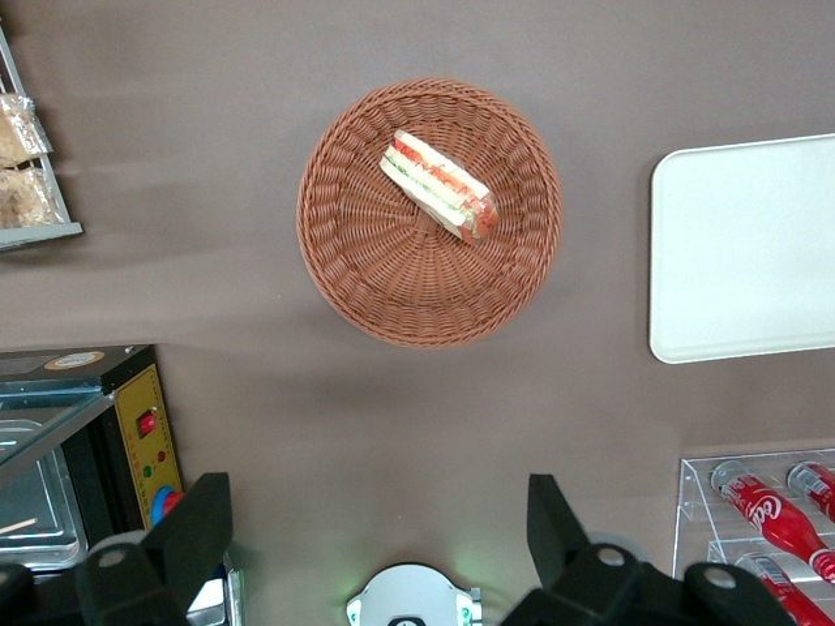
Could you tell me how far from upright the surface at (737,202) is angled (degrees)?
90 deg
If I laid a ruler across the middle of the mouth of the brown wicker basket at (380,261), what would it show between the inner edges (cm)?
27.4 centimetres
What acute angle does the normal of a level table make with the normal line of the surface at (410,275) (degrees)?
3 deg
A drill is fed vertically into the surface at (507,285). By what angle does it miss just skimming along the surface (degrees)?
39 deg
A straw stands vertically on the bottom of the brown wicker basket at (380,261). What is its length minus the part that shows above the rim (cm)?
4.7 centimetres
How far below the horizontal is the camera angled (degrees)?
75 deg
